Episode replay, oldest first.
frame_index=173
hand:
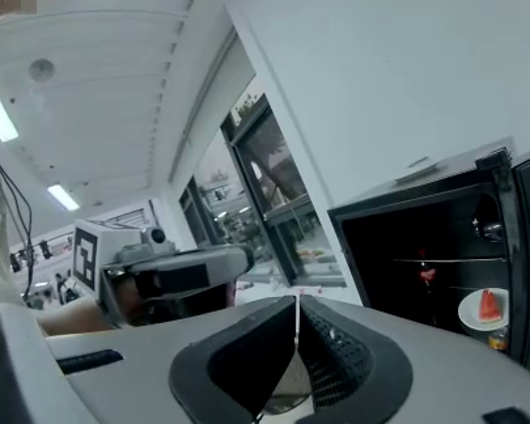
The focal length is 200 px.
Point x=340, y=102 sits 67.9 centimeters from the camera.
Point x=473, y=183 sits 16.1 centimeters from the camera.
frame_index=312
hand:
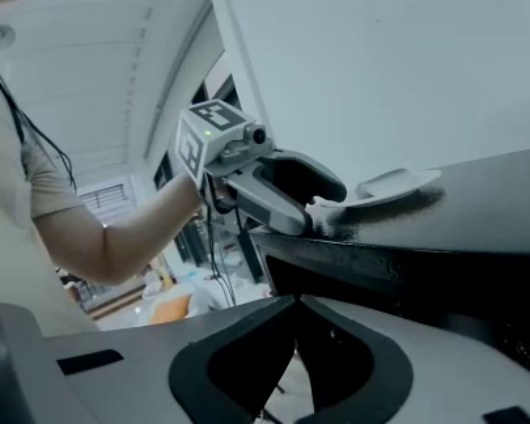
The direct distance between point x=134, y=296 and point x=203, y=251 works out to 184.5 centimeters.
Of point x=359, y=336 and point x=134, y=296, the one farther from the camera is point x=134, y=296.
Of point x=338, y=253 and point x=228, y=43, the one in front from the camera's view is point x=338, y=253.
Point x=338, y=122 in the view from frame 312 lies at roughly 49.3 centimeters from the camera.
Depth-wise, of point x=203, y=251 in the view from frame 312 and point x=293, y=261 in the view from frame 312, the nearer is point x=293, y=261 in the view from frame 312.
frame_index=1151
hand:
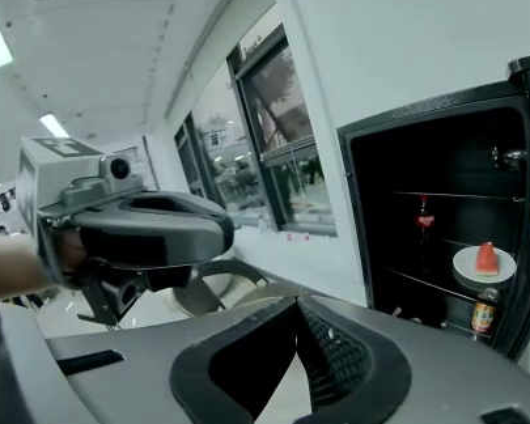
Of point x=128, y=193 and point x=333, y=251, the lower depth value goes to point x=128, y=193.
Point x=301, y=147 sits 129.3 centimeters from the camera.
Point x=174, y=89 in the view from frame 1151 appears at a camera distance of 263.4 centimeters.
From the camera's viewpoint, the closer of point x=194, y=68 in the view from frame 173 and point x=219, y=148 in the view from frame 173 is point x=194, y=68 in the view from frame 173.
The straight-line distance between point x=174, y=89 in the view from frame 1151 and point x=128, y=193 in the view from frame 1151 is 333.0 centimeters.
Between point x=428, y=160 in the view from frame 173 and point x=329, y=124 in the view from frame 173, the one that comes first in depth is point x=428, y=160 in the view from frame 173.
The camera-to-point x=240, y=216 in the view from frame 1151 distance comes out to 270.9 centimeters.
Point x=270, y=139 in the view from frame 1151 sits 160.3 centimeters from the camera.
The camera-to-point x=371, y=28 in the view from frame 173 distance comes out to 47.5 centimeters.
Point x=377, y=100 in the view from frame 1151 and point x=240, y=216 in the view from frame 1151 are 229.8 centimeters apart.
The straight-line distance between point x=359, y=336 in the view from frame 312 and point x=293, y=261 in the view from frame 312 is 12.9 centimeters.
